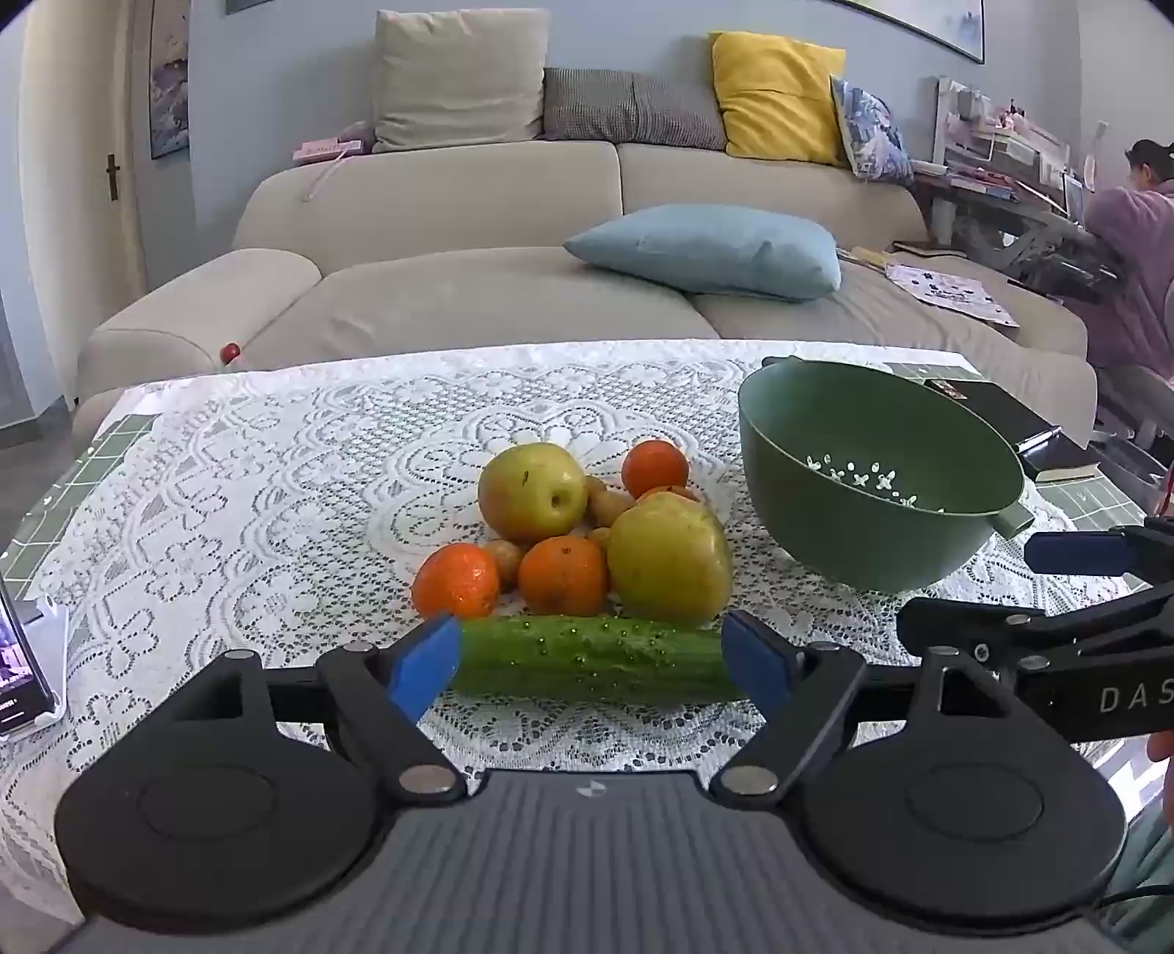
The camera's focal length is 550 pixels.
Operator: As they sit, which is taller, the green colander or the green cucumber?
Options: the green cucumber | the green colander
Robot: the green colander
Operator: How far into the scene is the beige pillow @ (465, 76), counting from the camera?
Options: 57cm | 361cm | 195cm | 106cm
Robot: 106cm
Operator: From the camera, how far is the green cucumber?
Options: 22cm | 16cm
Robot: 22cm
